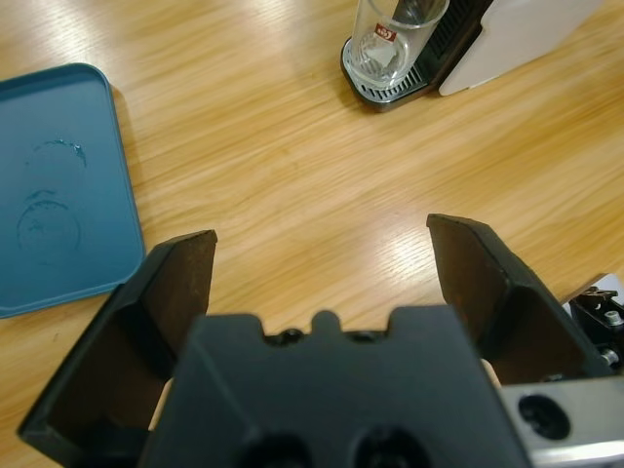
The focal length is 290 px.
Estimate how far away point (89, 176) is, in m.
0.286
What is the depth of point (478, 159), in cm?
33.5
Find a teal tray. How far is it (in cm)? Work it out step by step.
Pixel: (58, 215)
Endpoints: (72, 64), (72, 300)
Size in pixels = 300 - 64 = 236 px
Physical size ≈ 23.8 cm
Depth = focal length · physical size / size in pixels = 290 · 23.8 / 236 = 29.2 cm
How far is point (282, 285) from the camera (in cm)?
29.9
